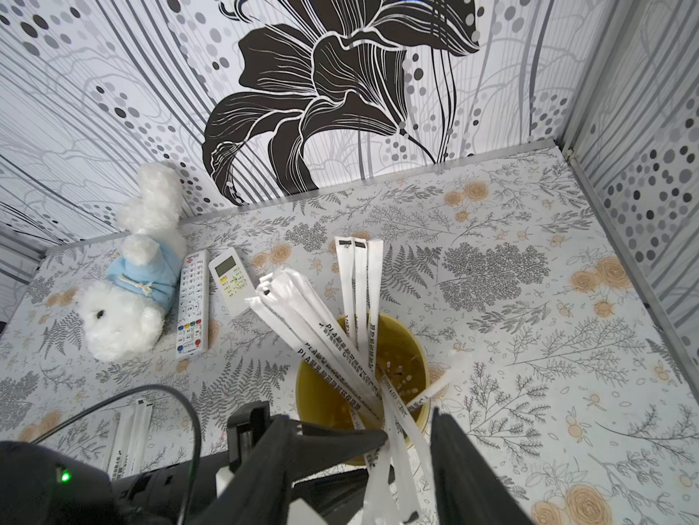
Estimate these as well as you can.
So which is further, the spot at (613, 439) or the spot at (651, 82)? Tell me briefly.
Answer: Looks like the spot at (651, 82).
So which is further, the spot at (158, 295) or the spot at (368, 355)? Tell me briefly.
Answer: Looks like the spot at (158, 295).
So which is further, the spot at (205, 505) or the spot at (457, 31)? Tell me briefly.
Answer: Looks like the spot at (457, 31).
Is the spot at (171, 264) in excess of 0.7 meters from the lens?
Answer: No.
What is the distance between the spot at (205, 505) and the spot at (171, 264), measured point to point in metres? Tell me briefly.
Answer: Around 0.431 meters, point to point.
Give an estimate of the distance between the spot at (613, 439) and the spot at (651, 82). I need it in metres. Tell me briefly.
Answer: 0.403 meters
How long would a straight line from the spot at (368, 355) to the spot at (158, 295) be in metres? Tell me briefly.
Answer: Around 0.394 meters.
